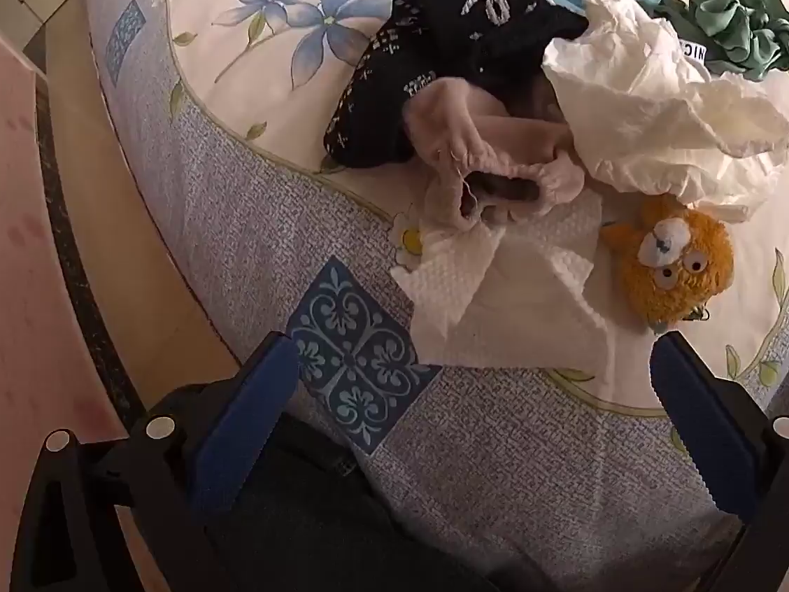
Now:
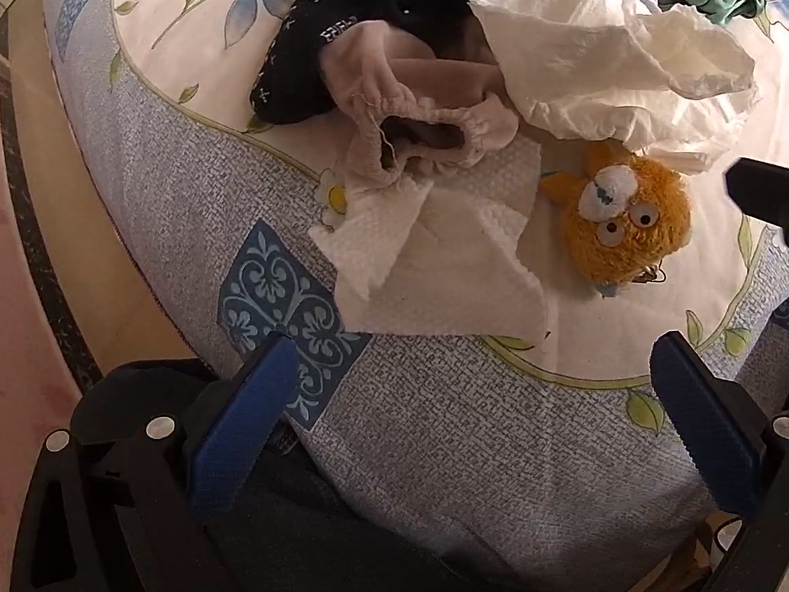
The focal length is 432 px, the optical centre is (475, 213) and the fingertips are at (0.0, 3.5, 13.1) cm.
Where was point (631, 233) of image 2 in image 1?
[684, 278]
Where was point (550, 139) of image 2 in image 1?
[611, 192]
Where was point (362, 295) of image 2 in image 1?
[441, 332]
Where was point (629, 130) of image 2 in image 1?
[682, 186]
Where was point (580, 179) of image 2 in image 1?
[639, 229]
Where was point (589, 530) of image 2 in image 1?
[628, 550]
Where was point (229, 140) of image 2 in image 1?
[300, 179]
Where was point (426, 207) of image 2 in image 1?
[499, 252]
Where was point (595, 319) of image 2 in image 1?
[647, 353]
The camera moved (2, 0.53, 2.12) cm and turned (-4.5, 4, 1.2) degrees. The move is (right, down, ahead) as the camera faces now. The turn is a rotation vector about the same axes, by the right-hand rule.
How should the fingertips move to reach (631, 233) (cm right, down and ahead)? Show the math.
In image 1: (684, 278)
Lens distortion: too large to triangulate
Depth ≈ 16.2 cm
Right of the camera ≈ 6.1 cm
Down from the camera ≈ 0.8 cm
From the fingertips = (right, down, depth) - fingertips = (6.1, 0.8, 16.2) - (0.0, 3.5, 13.1) = (6.1, -2.7, 3.1) cm
Would the fingertips close on that exact spot? no
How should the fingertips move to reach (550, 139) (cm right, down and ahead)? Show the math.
In image 1: (611, 192)
Lens distortion: too large to triangulate
Depth ≈ 20.9 cm
Right of the camera = (x - centre x) × depth / focal length = (550 - 475) × 20.9 / 432 = 3.6 cm
Down from the camera = (y - centre y) × depth / focal length = (139 - 213) × 20.9 / 432 = -3.6 cm
From the fingertips = (right, down, depth) - fingertips = (3.6, -3.6, 20.9) - (0.0, 3.5, 13.1) = (3.6, -7.1, 7.8) cm
Would the fingertips close on that exact spot? no
